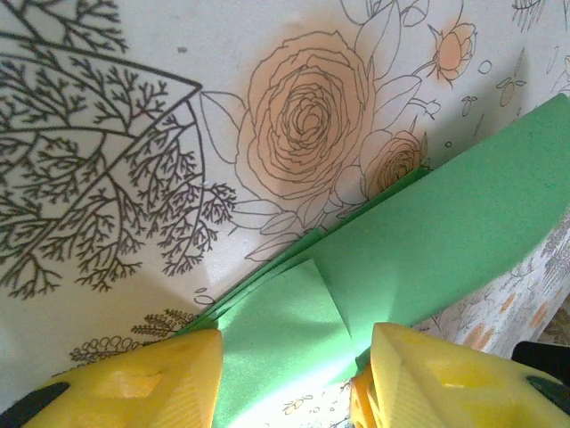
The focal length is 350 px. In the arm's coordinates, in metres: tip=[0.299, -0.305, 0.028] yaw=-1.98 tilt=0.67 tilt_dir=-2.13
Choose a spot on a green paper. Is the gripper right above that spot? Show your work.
Green paper: at (286, 343)
Going straight down, the gripper lands at: (276, 323)
Offset right in the image ~ 0.002 m
Offset up in the image ~ -0.010 m
Image right, in the arm's axes = (cos(yaw), sin(yaw)) = (cos(-1.98), sin(-1.98)) = (-0.398, -0.917)
Image up, in the arm's axes = (-sin(yaw), cos(yaw)) = (0.917, -0.398)
Move = offset right * image right + offset up * image up = 0.002 * (-0.398, -0.917) + (-0.010) * (0.917, -0.398) = (-0.010, 0.002) m
Goal = tip + move = (0.299, -0.305) + (-0.010, 0.002) = (0.289, -0.303) m
Length of the move = sqrt((-0.010)**2 + 0.002**2) = 0.010 m
Lined up (within 0.02 m)? 0.010 < 0.02, so yes
